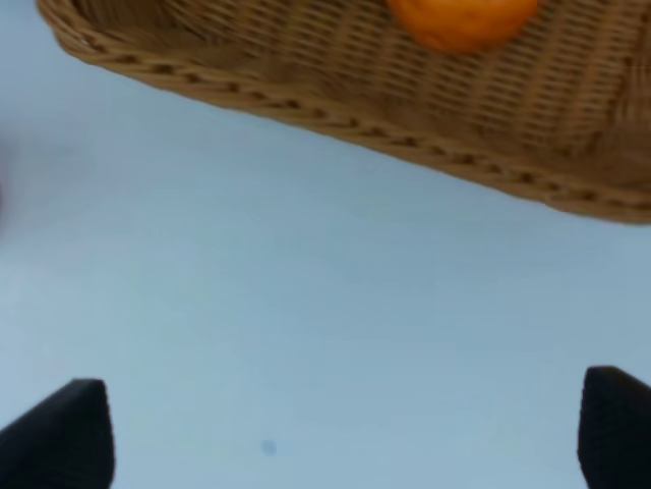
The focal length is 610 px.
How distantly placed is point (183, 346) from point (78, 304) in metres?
0.057

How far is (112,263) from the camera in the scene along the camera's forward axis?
1.030ft

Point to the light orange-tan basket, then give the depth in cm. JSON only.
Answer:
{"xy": [306, 97], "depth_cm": 25.1}

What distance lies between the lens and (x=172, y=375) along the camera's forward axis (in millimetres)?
315

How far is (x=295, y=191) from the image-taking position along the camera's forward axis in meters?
0.320

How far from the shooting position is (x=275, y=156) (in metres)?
0.319

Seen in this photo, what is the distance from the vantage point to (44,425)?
97 mm

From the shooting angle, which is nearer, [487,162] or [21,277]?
[487,162]

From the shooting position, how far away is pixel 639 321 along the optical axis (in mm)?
332

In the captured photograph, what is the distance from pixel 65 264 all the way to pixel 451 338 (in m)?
0.202

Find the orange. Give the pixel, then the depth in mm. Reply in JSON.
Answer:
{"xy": [463, 20], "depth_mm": 262}

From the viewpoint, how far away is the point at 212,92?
24.8 cm

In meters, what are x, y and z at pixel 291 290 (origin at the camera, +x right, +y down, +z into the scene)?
(-0.017, 0.022, 0.320)

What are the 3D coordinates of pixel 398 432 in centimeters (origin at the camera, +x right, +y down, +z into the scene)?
(3.9, 9.6, 32.3)

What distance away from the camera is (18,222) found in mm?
311

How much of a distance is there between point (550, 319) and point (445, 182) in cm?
9.2
